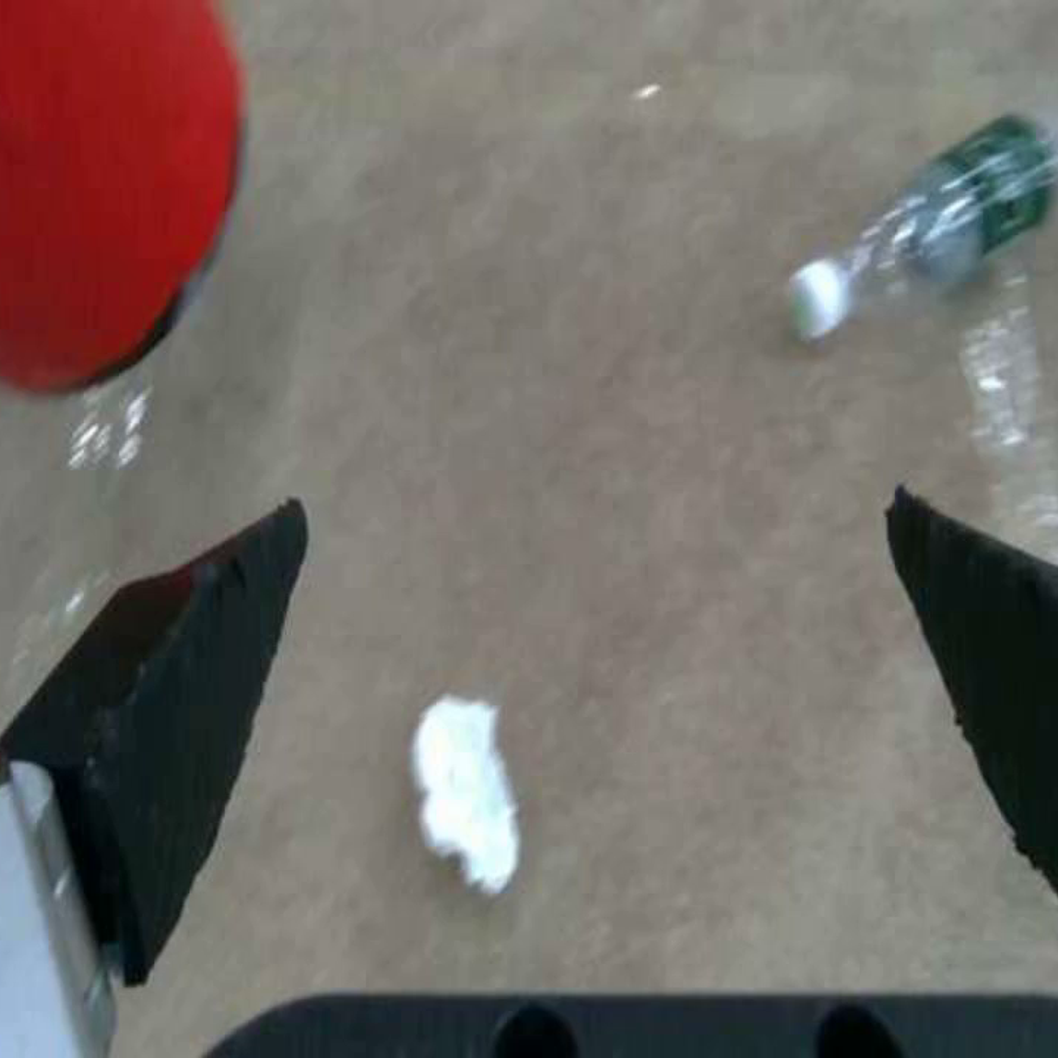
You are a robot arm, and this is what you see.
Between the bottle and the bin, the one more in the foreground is the bin.
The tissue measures 4.4 centimetres across.
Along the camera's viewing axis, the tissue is 33.4 centimetres out.
